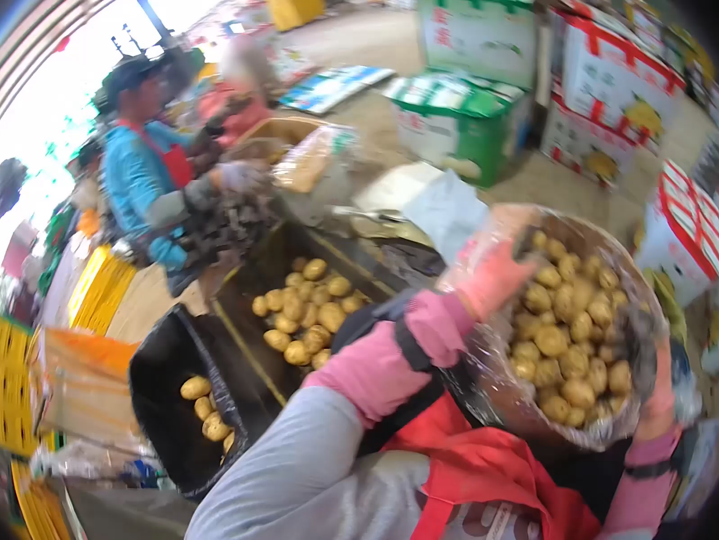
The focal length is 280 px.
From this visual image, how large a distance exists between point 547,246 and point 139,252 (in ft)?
4.14

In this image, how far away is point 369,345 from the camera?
321 millimetres

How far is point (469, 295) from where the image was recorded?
0.30 metres

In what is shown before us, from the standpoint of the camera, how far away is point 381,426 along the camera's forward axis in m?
0.38

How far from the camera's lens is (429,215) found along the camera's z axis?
0.81 m

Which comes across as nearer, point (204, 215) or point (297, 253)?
point (204, 215)

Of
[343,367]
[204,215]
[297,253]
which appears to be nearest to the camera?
[343,367]

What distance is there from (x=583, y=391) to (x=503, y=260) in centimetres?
37.3

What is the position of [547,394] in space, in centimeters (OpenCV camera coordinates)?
(39.3, 25.2, 42.9)

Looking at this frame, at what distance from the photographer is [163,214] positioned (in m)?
0.58

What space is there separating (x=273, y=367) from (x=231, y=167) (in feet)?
2.40

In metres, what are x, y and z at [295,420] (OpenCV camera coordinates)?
(-0.064, 0.153, 0.246)

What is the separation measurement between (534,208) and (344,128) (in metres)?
0.68

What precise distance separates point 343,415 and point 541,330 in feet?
1.50

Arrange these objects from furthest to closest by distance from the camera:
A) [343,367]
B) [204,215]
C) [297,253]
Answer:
1. [297,253]
2. [204,215]
3. [343,367]

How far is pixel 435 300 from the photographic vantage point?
311mm

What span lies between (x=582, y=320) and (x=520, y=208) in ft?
0.93

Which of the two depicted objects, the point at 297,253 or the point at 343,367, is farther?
the point at 297,253

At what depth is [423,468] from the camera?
244 millimetres

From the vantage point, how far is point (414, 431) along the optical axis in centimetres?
34.9

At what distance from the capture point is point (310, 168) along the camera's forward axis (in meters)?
0.75

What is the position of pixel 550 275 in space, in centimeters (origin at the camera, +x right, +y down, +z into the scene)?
(40.4, 0.8, 48.1)
